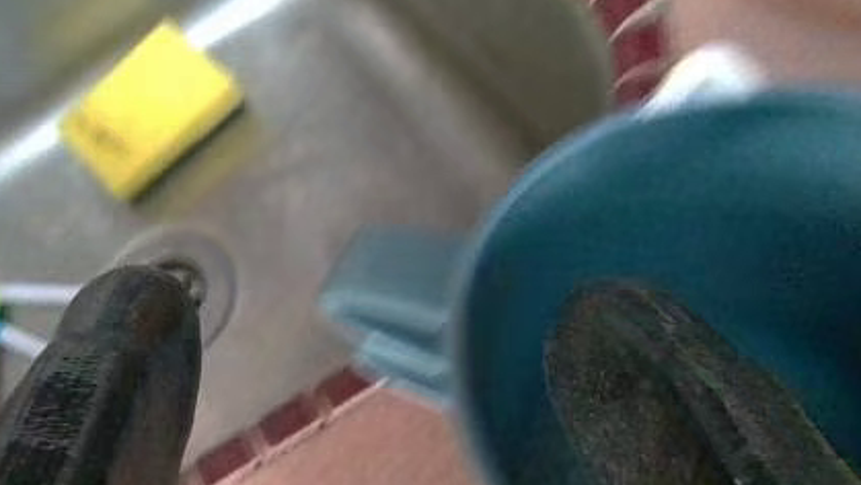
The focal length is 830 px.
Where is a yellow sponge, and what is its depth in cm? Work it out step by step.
Pixel: (167, 93)
Endpoints: (89, 167), (206, 58)
Size in the image = √((206 − 89)² + (167 − 58)²) = 160 px
Physical size ≈ 9.2 cm
Depth = focal length × physical size ÷ size in the image = 830 × 9.2 ÷ 160 = 47.7 cm
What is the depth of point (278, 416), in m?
0.226
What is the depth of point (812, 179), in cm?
11.3
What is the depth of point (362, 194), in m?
0.434
